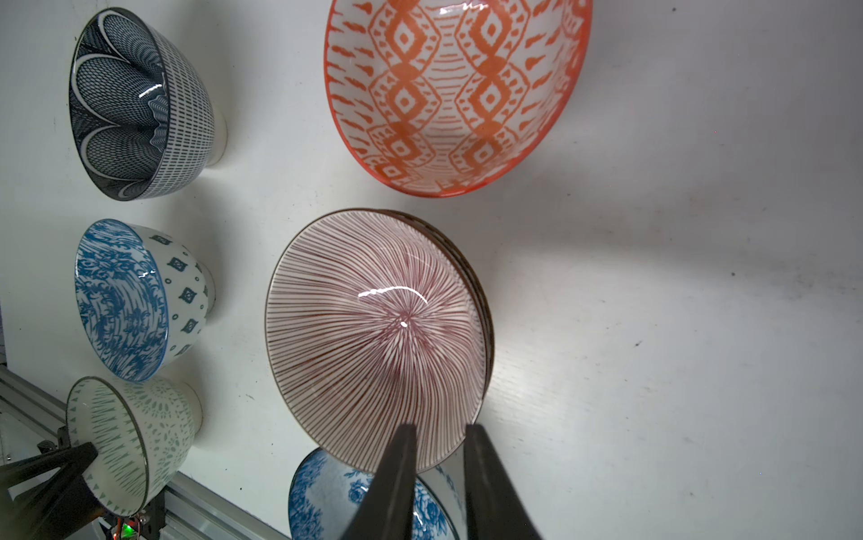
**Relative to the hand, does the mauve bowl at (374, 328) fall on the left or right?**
Pretty sure it's left.

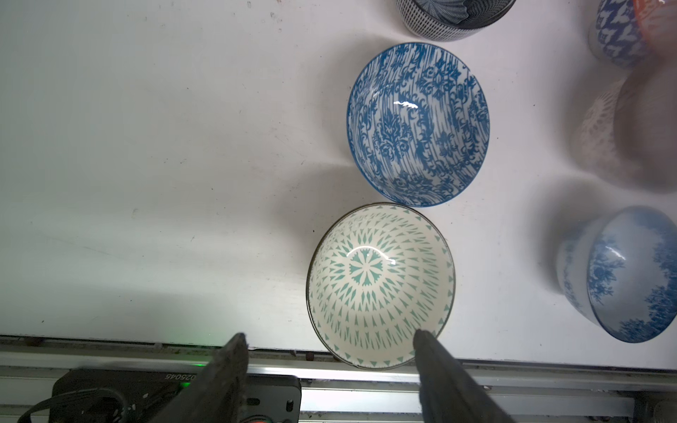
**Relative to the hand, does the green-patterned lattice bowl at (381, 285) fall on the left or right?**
Pretty sure it's right.

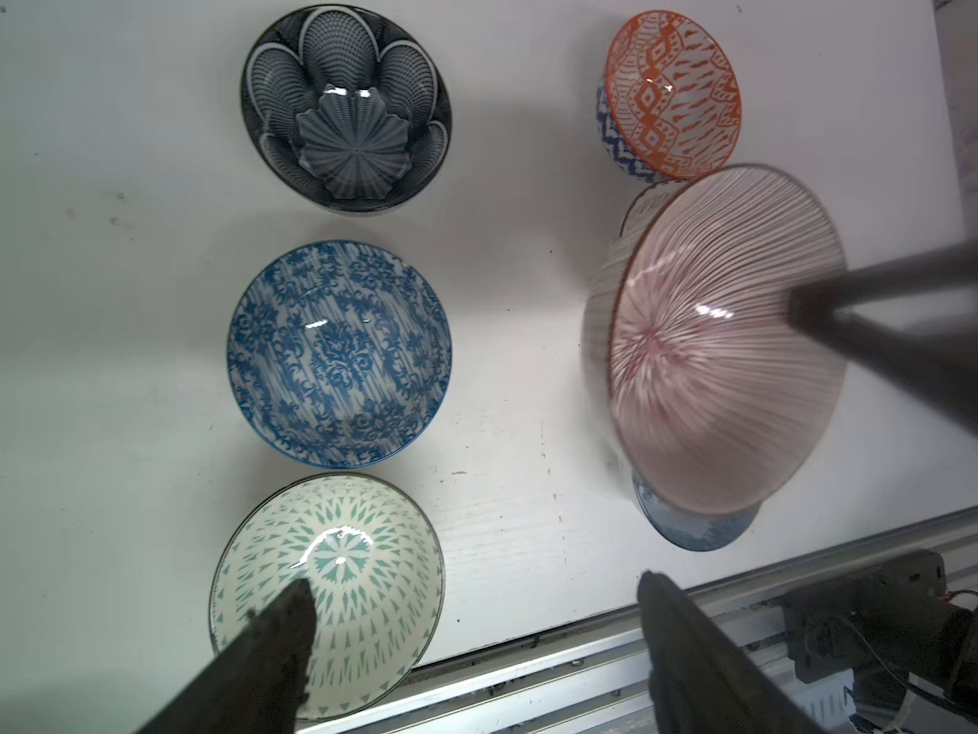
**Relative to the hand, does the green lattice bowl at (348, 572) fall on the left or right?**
Pretty sure it's left.

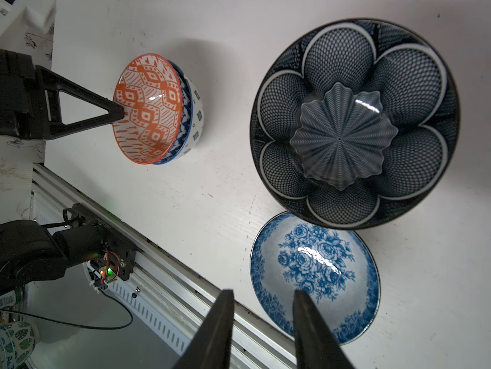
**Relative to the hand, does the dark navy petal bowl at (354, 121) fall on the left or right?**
Pretty sure it's right.

